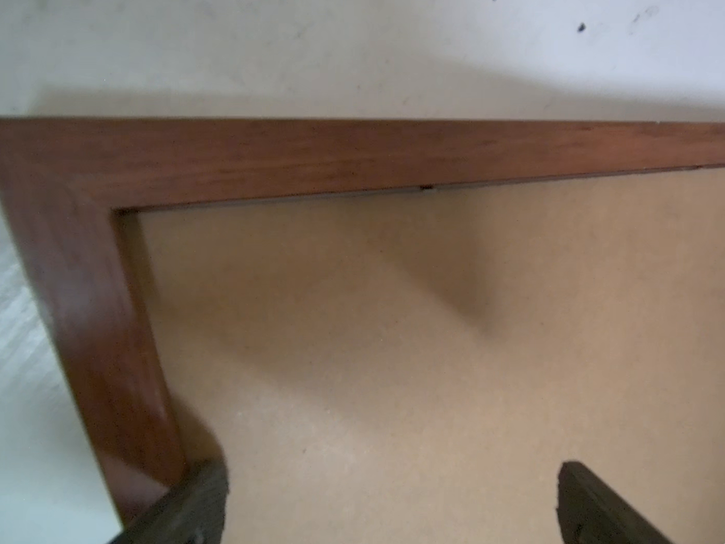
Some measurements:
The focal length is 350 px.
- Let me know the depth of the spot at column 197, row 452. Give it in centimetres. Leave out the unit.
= 9.9
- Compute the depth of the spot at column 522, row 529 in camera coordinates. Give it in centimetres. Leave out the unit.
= 16.1
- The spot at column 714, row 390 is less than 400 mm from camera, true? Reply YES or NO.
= YES.
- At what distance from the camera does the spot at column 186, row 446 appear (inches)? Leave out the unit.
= 3.8
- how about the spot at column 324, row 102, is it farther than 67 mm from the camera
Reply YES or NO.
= YES.
